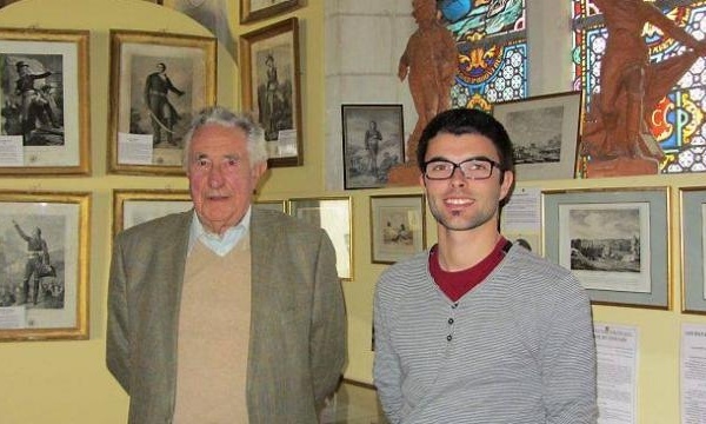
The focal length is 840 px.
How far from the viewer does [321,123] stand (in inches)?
148

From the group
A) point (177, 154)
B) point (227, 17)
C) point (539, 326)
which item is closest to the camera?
point (539, 326)

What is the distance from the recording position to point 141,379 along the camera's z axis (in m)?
2.23

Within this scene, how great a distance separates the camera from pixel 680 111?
3.06m

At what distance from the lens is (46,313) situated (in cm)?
330

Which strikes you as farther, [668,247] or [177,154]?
[177,154]

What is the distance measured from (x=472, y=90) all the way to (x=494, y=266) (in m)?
2.18

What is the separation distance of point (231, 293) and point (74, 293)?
139 centimetres

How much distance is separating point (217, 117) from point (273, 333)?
1.97 ft

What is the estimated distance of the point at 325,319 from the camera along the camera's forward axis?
2.38 meters

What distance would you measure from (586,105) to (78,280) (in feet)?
6.92

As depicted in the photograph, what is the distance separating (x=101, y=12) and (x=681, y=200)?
237 cm

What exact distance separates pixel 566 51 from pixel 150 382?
212 cm

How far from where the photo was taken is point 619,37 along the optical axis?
2627 mm

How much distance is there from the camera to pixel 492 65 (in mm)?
3674

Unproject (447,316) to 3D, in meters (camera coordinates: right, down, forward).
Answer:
(0.19, 0.21, 1.68)

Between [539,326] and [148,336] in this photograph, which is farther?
[148,336]

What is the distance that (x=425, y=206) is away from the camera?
3129 millimetres

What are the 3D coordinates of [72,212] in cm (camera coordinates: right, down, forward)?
(-111, 0, 334)

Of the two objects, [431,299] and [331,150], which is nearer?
[431,299]

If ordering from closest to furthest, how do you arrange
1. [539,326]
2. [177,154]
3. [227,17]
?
[539,326], [177,154], [227,17]

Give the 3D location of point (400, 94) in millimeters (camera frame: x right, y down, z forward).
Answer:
(214, -526, 3779)

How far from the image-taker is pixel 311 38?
3822 mm
